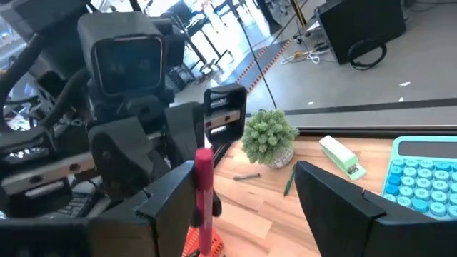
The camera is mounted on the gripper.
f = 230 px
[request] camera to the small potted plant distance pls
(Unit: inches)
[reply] about 21.3 in
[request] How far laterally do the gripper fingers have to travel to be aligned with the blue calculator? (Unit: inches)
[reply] 12.0 in right
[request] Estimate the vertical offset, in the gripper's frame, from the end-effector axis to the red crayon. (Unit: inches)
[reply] 0.4 in up
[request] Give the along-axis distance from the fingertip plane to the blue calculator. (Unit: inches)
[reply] about 8.9 in
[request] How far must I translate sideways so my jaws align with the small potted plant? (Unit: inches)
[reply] 3.5 in right
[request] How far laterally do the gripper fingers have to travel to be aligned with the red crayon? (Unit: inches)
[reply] 0.8 in left
